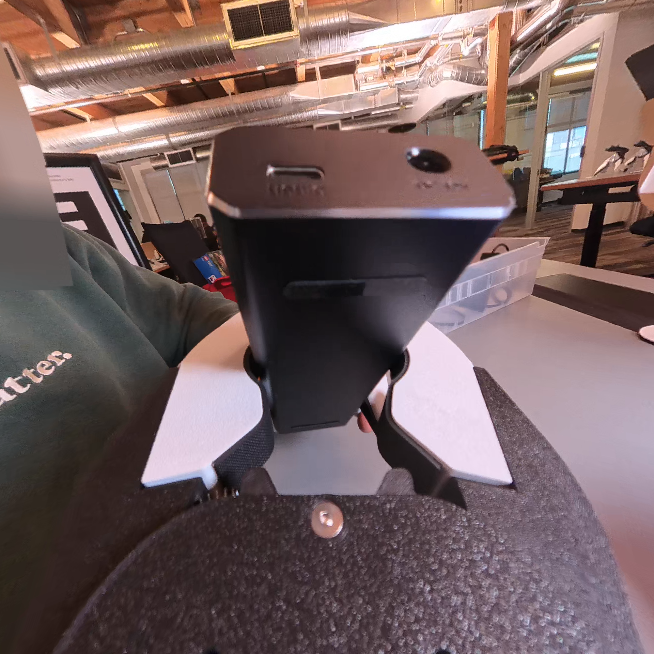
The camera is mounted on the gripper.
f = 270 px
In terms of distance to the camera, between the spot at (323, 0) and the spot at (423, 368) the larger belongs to the spot at (323, 0).
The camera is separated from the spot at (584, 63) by 4.12 m.
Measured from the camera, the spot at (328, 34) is 2.87 m away.
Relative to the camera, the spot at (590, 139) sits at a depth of 3.77 m.
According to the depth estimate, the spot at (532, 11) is 3.40 m from the camera.
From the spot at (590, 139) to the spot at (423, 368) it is 5.77 m.
